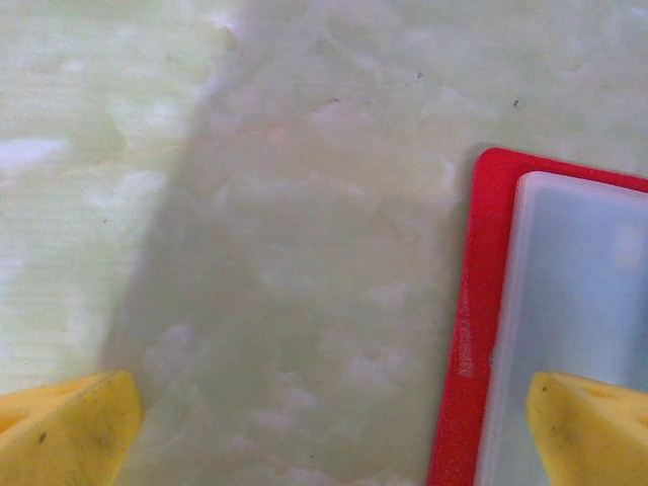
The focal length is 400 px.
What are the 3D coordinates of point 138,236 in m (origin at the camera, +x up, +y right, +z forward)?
(0.002, -0.045, 0.096)

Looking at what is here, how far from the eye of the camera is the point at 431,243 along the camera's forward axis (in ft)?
0.343

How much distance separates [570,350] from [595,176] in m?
0.049

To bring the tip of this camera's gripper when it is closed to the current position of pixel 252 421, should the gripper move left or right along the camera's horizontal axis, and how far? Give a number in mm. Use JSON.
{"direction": "left", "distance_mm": 18}

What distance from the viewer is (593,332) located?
102mm

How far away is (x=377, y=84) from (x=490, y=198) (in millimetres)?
43

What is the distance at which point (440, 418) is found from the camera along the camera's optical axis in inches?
3.96

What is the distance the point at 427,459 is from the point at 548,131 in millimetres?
94

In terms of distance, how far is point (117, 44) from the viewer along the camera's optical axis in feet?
0.326

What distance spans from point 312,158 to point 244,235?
0.086 feet

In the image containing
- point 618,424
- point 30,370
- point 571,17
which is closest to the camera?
point 618,424

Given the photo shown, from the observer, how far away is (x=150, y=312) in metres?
0.096

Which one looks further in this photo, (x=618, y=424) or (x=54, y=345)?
(x=54, y=345)

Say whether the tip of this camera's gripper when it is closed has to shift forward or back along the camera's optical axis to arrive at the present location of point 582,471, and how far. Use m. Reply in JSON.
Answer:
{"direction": "back", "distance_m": 0.020}

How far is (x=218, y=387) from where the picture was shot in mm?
96

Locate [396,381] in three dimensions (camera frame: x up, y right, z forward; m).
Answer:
(-0.035, 0.018, 0.101)

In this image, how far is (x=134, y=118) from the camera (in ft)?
0.323

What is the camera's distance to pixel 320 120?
0.340 feet

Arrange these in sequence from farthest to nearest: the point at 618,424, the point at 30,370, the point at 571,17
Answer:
the point at 571,17 > the point at 30,370 > the point at 618,424

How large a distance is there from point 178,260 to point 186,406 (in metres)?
0.035

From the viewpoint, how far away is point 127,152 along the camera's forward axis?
98 mm

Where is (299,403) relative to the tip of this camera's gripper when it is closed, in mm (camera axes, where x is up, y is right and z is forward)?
(-10, -7, 3)

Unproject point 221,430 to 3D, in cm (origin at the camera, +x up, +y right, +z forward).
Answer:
(-4.5, -2.5, 9.5)

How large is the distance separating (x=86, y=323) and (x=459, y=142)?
10.5 centimetres

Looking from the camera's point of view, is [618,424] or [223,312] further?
[223,312]

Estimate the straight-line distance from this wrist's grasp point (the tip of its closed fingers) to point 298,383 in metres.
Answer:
0.009
